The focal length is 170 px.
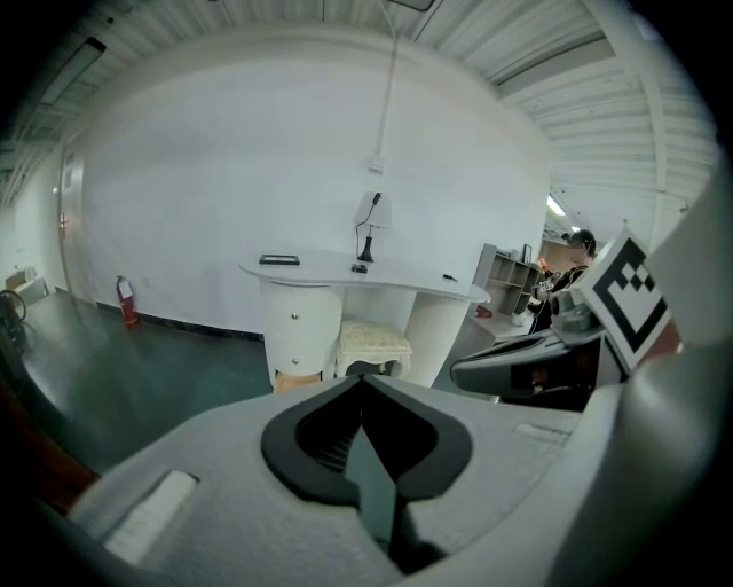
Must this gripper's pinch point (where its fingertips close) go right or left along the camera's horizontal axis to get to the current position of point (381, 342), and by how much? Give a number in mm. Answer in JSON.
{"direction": "right", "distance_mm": 78}

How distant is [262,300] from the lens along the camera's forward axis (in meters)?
0.67

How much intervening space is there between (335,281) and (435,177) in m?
1.07

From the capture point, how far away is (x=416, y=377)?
950mm

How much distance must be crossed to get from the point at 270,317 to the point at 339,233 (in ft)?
2.18

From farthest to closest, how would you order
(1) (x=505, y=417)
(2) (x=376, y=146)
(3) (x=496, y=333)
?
(3) (x=496, y=333), (2) (x=376, y=146), (1) (x=505, y=417)

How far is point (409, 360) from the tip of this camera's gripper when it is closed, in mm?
870

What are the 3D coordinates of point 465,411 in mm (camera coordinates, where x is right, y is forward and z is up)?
(45, 62, -54)

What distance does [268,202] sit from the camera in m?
0.91

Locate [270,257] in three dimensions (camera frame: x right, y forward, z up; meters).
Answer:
(-0.396, 0.668, 0.145)

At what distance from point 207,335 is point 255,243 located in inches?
35.45

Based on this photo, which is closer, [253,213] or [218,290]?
[253,213]

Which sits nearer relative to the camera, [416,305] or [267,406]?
[267,406]

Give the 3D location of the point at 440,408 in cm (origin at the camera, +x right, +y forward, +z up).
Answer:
(3.4, 6.6, -5.3)

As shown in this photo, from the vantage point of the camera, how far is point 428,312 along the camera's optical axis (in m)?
0.84

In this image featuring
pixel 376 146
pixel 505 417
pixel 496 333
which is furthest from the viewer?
pixel 496 333

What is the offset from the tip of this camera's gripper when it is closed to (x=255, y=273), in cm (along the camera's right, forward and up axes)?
(-36.1, 39.5, 11.3)

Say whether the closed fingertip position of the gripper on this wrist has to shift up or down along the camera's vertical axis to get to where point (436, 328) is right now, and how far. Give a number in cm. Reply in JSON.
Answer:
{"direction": "down", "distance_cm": 13.5}

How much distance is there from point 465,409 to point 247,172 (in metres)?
1.32

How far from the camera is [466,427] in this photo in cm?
5.1

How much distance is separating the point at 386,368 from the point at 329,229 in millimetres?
1059

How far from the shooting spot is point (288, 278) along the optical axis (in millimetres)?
516

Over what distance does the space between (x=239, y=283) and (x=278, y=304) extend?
0.68 meters

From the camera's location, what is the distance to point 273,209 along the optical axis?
3.040ft

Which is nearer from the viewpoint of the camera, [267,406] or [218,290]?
[267,406]

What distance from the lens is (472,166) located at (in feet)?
3.40

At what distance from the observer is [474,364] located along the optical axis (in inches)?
4.99
